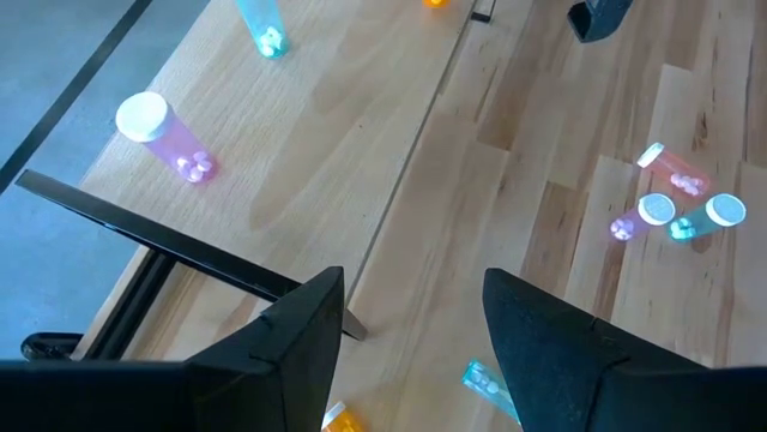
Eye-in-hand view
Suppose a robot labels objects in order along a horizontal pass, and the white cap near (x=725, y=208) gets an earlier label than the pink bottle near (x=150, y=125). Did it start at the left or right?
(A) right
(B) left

A

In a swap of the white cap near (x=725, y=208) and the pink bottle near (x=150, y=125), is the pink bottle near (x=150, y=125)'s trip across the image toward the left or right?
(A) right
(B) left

A

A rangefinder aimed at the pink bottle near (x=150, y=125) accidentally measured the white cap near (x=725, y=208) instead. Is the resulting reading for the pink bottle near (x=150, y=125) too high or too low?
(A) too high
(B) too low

A

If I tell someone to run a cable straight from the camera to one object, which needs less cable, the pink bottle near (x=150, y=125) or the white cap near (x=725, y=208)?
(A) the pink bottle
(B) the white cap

A

